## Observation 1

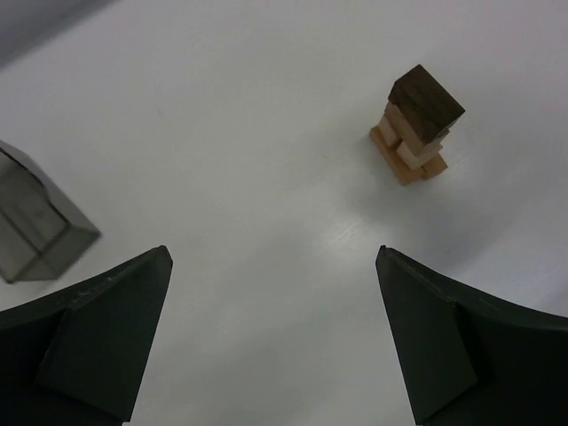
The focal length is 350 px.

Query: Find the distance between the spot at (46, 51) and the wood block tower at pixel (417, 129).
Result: 19.8 inches
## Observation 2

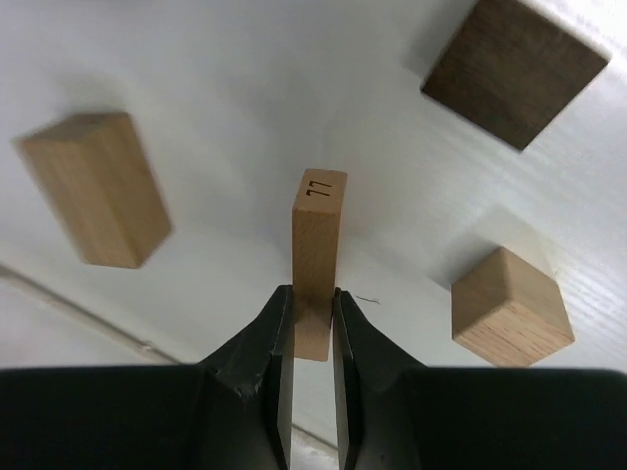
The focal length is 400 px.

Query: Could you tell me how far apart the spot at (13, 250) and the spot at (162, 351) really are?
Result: 4.3 inches
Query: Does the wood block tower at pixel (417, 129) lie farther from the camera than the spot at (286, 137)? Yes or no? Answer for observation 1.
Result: no
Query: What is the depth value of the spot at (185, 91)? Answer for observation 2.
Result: 5.7 inches
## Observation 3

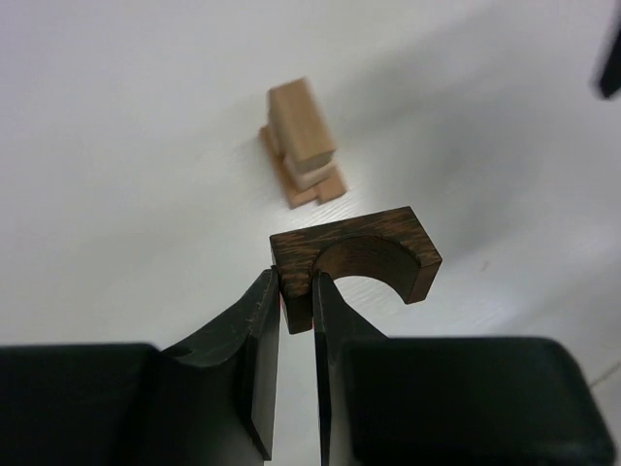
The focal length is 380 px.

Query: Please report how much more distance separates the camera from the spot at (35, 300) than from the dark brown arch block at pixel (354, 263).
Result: 5.8 inches
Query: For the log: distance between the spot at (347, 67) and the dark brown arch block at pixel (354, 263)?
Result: 10.5 inches
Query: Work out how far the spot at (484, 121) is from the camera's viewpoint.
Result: 14.5 inches
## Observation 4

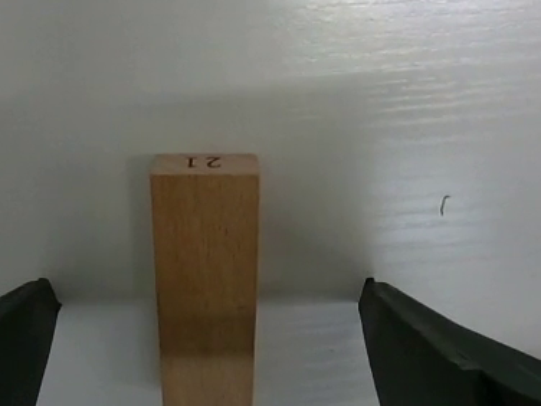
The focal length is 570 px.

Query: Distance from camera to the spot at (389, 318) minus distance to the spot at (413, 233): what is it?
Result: -1.0 inches
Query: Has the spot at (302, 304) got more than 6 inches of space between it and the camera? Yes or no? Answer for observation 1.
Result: yes
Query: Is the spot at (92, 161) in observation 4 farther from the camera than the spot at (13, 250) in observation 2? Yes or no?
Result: no
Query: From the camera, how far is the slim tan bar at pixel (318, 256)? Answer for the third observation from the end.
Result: 4.6 inches
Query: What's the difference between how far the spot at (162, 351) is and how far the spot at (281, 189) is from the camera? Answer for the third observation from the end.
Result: 4.0 inches
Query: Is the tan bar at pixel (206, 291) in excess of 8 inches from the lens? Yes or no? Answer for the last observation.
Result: no
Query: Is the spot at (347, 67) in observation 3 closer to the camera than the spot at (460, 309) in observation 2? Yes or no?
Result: no
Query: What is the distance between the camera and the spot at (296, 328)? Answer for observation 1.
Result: 14.4 inches
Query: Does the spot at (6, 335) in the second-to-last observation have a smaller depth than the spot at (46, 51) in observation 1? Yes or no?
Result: yes
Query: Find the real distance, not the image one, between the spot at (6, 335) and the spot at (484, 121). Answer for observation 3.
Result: 18.0 inches
